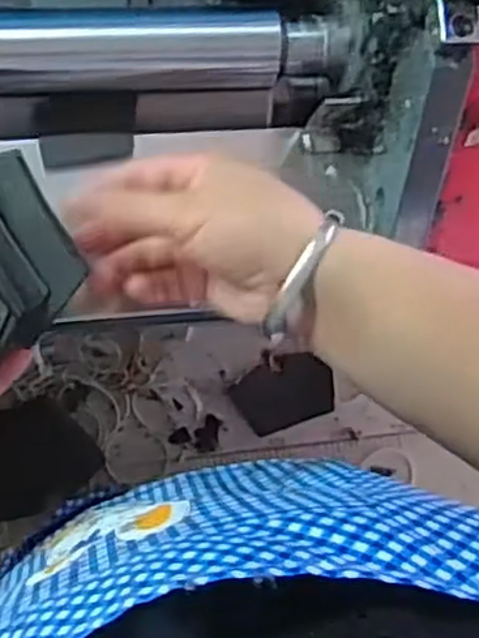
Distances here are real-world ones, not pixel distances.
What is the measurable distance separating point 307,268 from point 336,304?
2.2 cm

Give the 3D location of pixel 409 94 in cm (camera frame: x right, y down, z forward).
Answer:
(8.3, -11.0, 43.6)

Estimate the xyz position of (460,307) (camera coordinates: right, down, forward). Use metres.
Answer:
(0.093, -0.004, 0.370)

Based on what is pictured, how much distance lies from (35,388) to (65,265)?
0.24 metres

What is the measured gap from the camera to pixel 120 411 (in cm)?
61.8

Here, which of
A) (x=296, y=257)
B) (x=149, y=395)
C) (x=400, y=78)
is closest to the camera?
(x=296, y=257)

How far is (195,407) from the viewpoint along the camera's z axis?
0.63 m

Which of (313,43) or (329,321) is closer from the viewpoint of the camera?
(329,321)

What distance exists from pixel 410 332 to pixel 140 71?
0.675 feet

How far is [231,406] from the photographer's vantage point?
638mm

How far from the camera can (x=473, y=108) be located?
0.44m

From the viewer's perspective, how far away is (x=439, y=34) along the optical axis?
0.41m

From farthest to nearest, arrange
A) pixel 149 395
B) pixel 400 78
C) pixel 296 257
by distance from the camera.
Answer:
1. pixel 149 395
2. pixel 400 78
3. pixel 296 257

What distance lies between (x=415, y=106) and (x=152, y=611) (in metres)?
0.29

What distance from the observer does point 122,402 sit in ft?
2.04

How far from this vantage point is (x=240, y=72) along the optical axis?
45.1 cm

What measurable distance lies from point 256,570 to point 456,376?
19.1 cm

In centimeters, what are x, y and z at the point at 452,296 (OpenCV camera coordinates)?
(9.0, -0.8, 37.0)

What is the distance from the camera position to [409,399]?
0.38m

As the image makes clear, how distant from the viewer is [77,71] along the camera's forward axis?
1.475 ft

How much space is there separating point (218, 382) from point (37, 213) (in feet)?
0.96

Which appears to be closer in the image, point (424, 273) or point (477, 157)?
point (424, 273)

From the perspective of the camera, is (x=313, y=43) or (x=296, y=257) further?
(x=313, y=43)
